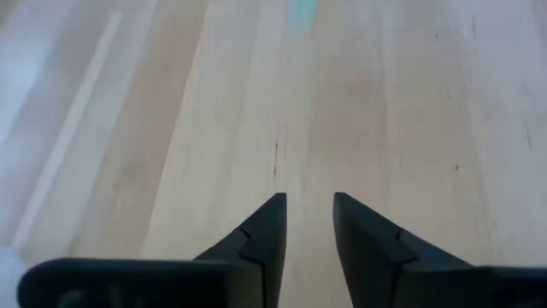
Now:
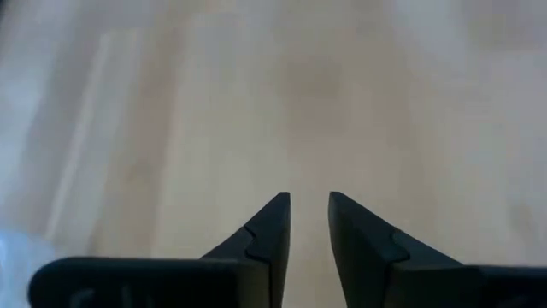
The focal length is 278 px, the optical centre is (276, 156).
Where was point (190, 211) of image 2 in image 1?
[185, 227]
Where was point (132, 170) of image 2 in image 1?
[123, 173]
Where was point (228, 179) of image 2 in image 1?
[234, 192]
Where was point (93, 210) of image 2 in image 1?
[74, 215]
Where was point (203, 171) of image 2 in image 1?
[205, 181]
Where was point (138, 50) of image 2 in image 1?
[144, 40]
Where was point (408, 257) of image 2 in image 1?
on the gripper
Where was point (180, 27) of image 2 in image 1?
[193, 18]
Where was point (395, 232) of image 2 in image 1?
on the gripper
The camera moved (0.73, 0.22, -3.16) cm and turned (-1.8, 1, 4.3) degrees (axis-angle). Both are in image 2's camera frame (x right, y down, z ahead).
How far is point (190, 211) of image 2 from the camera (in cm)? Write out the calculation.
Same point in image 1: (185, 227)
Lens distortion: small
Corrected for the turn = (185, 227) rotated by (1.8, -1, -4.3) degrees = (186, 225)
Shift in y = 225 − 211 = 14 px
Pixels from centre = 225 − 156 = 69 px
Depth = (focal length × move down − pixels from centre × move ahead) ÷ shift = (278 × 0.22 − 69 × (-3.16)) ÷ 14 = (61.16 − (-218.04)) ÷ 14 = 279.2 ÷ 14 = 19.9 cm
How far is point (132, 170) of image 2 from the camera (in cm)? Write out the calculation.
Same point in image 1: (123, 173)
Lens distortion: small
Corrected for the turn = (123, 173) rotated by (1.8, -1, -4.3) degrees = (118, 176)
Shift in x = 118 − 132 = -14 px
Pixels from centre = 118 − 276 = -158 px
Depth = (focal length × move right − pixels from centre × move ahead) ÷ shift = (278 × 0.73 − (-158) × (-3.16)) ÷ (-14) = (202.94 − 499.28) ÷ (-14) = -296.34 ÷ (-14) = 21.2 cm
